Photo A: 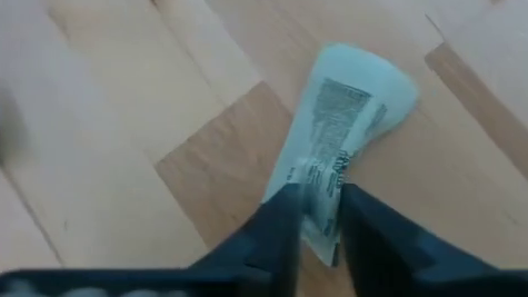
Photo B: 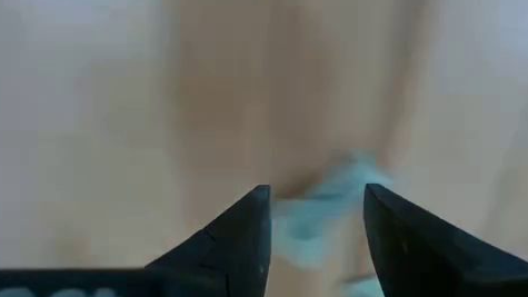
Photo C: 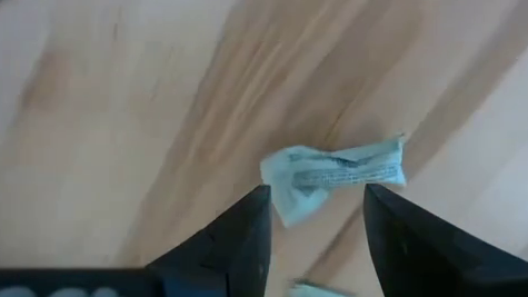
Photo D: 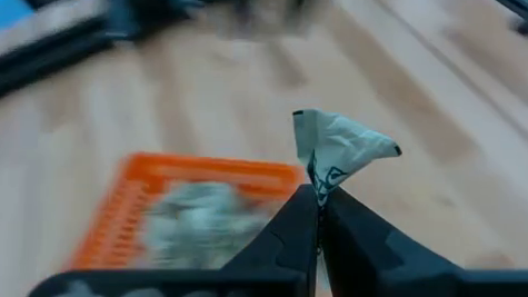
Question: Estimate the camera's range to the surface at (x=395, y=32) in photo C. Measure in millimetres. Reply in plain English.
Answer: The surface at (x=395, y=32) in photo C lies at roughly 133 millimeters from the camera.

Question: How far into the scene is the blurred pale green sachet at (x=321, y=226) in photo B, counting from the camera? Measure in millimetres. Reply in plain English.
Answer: Measured from the camera, the blurred pale green sachet at (x=321, y=226) in photo B is 178 millimeters away.

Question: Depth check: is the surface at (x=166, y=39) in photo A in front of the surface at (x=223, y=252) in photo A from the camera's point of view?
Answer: No.

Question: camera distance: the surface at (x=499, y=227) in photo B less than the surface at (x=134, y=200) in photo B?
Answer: No.

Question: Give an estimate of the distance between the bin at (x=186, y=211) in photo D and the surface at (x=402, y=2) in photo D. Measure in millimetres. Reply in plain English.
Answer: The 3D distance between the bin at (x=186, y=211) in photo D and the surface at (x=402, y=2) in photo D comes to 340 millimeters.

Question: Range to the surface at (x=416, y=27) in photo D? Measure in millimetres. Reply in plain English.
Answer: The distance between the camera and the surface at (x=416, y=27) in photo D comes out to 384 millimeters.

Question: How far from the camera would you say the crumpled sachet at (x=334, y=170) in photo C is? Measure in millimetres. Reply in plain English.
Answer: The photo places the crumpled sachet at (x=334, y=170) in photo C at a depth of 141 millimeters.

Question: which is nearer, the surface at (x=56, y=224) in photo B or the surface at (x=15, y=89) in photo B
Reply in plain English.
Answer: Of the surface at (x=56, y=224) in photo B and the surface at (x=15, y=89) in photo B, the camera is closer to the surface at (x=15, y=89) in photo B.

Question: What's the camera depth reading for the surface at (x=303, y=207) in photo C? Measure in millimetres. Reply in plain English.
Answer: Along the camera's viewing axis, the surface at (x=303, y=207) in photo C is 147 millimeters out.

